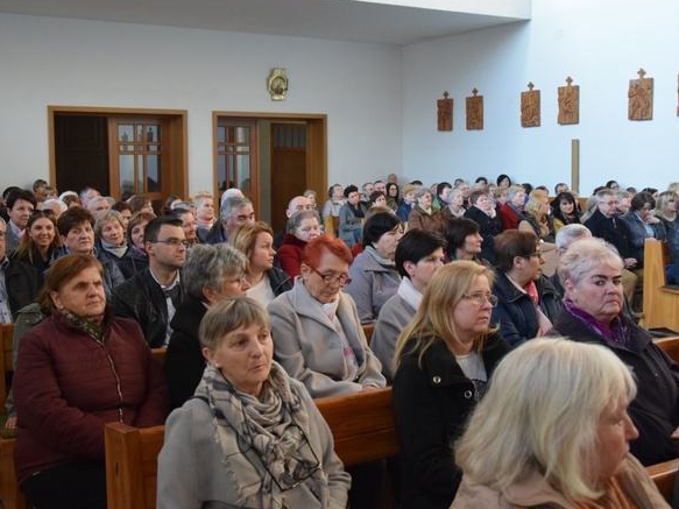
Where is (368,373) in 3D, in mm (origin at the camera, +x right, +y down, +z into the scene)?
(116, 477, 3348)

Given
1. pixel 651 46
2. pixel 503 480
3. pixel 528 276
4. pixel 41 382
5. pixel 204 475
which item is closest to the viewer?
pixel 503 480

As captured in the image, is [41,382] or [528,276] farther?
[528,276]

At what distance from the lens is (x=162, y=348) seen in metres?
3.51

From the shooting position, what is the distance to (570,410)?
62.5 inches

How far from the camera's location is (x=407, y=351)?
268 cm

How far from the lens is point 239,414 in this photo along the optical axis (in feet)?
7.35

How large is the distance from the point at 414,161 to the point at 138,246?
35.3 feet

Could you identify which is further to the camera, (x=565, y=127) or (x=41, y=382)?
(x=565, y=127)

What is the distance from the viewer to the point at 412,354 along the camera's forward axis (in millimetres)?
2632

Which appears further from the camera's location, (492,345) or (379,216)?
(379,216)

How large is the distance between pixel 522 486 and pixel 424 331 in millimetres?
1151

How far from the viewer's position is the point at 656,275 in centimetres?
748

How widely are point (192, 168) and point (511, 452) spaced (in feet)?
39.8

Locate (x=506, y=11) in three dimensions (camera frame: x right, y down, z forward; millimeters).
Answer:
(2556, -3739, 12794)

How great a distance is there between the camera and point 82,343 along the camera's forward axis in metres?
2.98

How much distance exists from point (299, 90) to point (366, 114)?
1.50 m

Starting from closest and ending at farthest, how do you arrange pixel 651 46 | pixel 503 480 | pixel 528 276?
pixel 503 480
pixel 528 276
pixel 651 46

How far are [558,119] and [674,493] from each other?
37.2 ft

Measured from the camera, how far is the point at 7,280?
4.32 meters

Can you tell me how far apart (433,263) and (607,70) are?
9527mm

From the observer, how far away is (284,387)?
7.77ft

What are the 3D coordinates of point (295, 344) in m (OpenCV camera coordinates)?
(-0.17, 0.34, 3.16)
